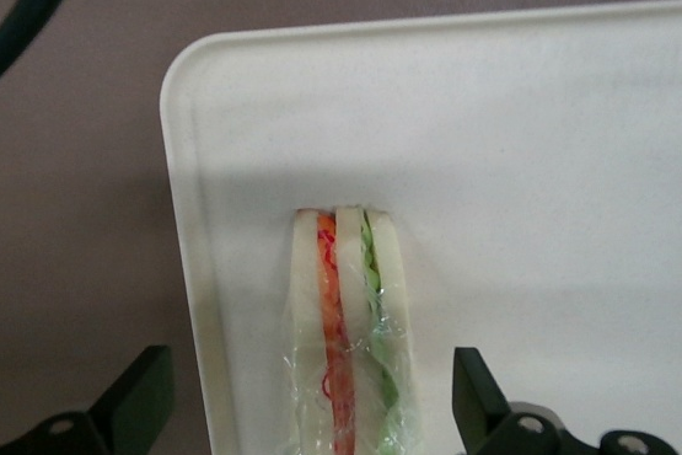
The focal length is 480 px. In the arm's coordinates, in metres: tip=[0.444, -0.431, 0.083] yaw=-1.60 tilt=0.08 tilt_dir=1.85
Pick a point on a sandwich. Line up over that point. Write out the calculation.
Sandwich: at (347, 342)
Going straight down, the gripper lands at: (331, 303)
Gap right in the image ≈ 0.007 m
Gap up in the image ≈ -0.014 m
Image right, in the arm's axes = (cos(yaw), sin(yaw)) = (cos(-1.60), sin(-1.60)) = (-0.029, -1.000)
Image up, in the arm's axes = (-sin(yaw), cos(yaw)) = (1.000, -0.029)
Move = gap right × image right + gap up × image up = 0.007 × (-0.029, -1.000) + (-0.014) × (1.000, -0.029) = (-0.014, -0.007) m
Target = tip + move = (0.444, -0.431) + (-0.014, -0.007) = (0.430, -0.438) m
Length of the move = √((-0.014)² + (-0.007)²) = 0.016 m
Already lined up (within 0.02 m)? 0.016 < 0.02, so yes
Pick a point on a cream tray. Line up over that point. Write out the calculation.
Cream tray: at (546, 145)
Going straight down, the gripper lands at: (331, 303)
Gap right in the image ≈ 0.098 m
Gap up in the image ≈ 0.064 m
Image right, in the arm's axes = (cos(yaw), sin(yaw)) = (cos(-1.60), sin(-1.60)) = (-0.029, -1.000)
Image up, in the arm's axes = (-sin(yaw), cos(yaw)) = (1.000, -0.029)
Move = gap right × image right + gap up × image up = 0.098 × (-0.029, -1.000) + 0.064 × (1.000, -0.029) = (0.061, -0.100) m
Target = tip + move = (0.444, -0.431) + (0.061, -0.100) = (0.505, -0.531) m
Length of the move = √(0.061² + (-0.100)²) = 0.117 m
Already lined up (within 0.02 m)? 0.117 ≥ 0.02, so no
